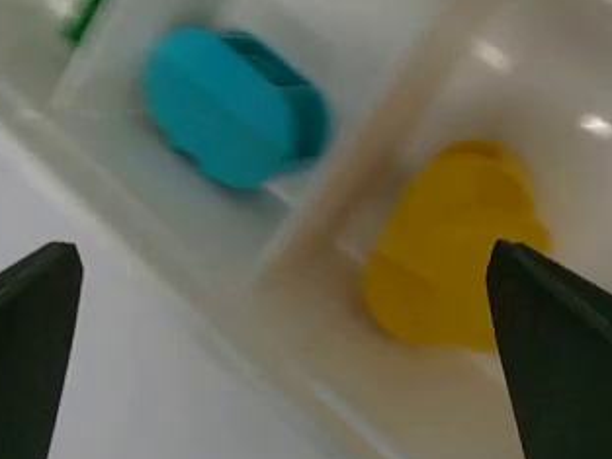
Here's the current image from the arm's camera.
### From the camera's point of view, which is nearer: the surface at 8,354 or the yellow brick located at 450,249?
The surface at 8,354 is in front.

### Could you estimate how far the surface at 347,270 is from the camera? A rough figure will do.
The camera is 27 cm from the surface at 347,270.

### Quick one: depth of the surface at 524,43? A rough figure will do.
Depth: 24 cm.

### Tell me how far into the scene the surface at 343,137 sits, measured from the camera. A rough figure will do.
27 cm from the camera.

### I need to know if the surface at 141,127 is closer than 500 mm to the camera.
yes

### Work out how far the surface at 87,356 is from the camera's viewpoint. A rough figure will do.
The depth is 34 cm.

